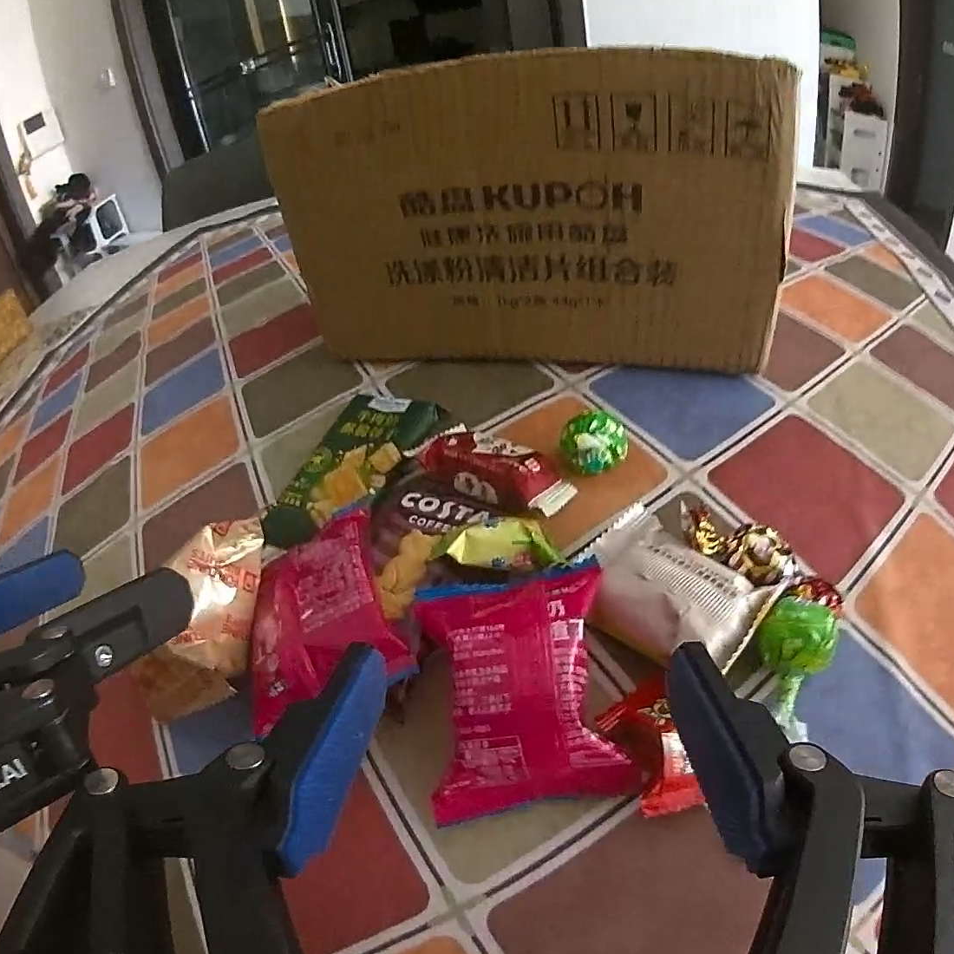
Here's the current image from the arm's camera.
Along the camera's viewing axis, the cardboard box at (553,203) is 19 cm out.
